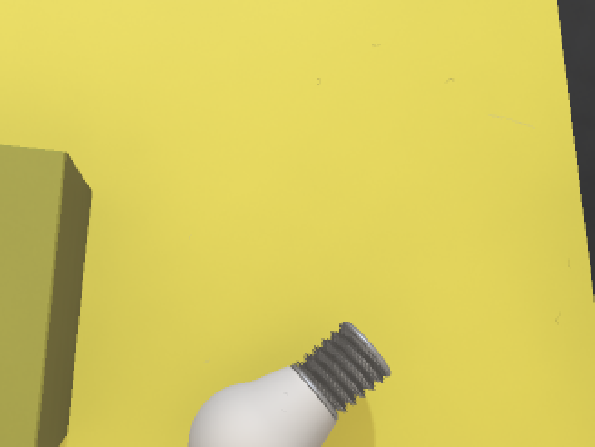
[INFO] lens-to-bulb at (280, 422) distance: 20 centimeters.
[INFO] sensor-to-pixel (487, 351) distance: 23 centimeters.
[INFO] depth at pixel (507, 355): 23 centimeters.
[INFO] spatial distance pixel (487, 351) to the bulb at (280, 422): 6 centimeters.
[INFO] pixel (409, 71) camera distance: 23 centimeters.
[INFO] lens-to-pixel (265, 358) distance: 22 centimeters.
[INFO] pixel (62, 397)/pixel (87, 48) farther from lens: Pixel (87, 48).
